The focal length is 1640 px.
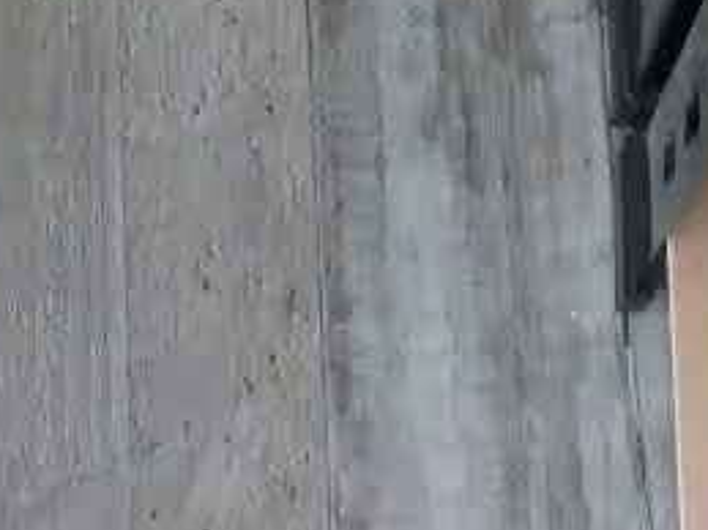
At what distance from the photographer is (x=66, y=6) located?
506 mm

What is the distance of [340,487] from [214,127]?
114 millimetres

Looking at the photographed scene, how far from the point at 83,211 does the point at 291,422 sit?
0.09 m

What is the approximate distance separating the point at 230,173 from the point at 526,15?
99 mm

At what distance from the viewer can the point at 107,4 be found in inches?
19.89

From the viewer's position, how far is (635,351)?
46.7 cm

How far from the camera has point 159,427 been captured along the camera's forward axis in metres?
0.47

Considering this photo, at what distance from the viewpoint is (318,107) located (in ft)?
1.61

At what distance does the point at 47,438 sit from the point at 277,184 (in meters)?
0.10

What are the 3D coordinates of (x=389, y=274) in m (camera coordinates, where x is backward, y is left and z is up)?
(-0.479, -0.010, -0.003)

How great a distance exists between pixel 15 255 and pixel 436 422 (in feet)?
0.44

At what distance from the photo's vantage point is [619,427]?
1.521 feet

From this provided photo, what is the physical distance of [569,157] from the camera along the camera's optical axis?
48.1 cm

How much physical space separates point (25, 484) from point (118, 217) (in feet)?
0.27

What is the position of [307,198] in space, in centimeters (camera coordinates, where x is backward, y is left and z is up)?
(-48.6, 1.4, 2.0)

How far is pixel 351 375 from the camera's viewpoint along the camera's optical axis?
47.4 centimetres

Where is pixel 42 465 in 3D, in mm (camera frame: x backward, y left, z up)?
(-476, 90, -58)

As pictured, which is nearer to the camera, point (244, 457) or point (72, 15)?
point (244, 457)

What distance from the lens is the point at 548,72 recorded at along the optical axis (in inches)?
19.20
